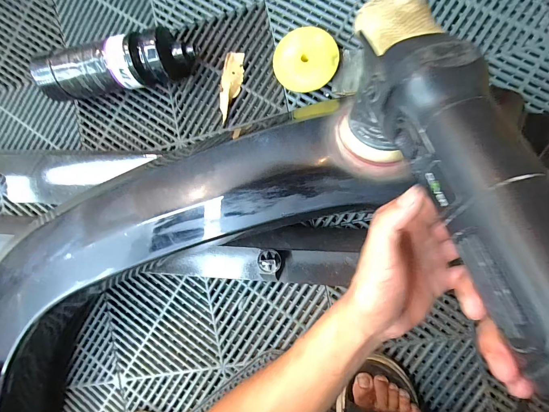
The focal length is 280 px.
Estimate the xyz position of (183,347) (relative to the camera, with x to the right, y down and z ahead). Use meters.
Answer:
(-0.159, 0.250, 0.500)

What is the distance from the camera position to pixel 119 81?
464mm

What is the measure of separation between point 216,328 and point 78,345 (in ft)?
0.891

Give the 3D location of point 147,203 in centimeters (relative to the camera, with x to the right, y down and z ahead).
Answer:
(-16.9, -0.3, 37.8)

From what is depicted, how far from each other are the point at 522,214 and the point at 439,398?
408 mm

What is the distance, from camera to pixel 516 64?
16.52 inches

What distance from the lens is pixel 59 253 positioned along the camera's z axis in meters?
0.402

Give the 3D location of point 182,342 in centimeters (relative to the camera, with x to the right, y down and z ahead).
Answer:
(-16.2, 24.1, 50.1)

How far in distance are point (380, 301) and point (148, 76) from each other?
0.474 meters

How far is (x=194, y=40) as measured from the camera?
509 millimetres

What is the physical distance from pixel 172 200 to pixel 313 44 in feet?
1.053

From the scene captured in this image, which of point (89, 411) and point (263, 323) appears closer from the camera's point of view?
point (263, 323)

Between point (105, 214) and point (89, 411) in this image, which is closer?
point (105, 214)

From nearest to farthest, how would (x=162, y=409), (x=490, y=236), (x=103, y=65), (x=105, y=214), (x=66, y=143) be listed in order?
(x=490, y=236)
(x=105, y=214)
(x=103, y=65)
(x=162, y=409)
(x=66, y=143)

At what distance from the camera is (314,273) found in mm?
457

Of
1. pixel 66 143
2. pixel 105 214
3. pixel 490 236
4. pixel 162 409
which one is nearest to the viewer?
pixel 490 236

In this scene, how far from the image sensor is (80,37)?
1.806 feet

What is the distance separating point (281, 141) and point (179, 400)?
47.5cm

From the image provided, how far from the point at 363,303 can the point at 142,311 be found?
0.445 meters

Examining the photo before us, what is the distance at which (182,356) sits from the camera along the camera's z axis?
0.499 m

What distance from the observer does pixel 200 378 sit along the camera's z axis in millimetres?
493

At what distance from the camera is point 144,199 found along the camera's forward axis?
38.2 cm

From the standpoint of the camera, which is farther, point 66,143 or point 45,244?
point 66,143
